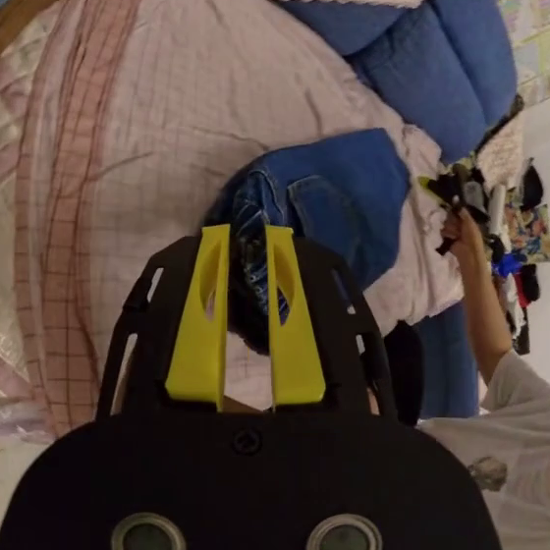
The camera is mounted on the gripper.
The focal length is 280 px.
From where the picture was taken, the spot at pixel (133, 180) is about 303 mm away.
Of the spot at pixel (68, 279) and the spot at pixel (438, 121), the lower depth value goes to the spot at pixel (68, 279).
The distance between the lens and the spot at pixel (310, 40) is 687 mm.
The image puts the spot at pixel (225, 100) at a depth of 437 mm.
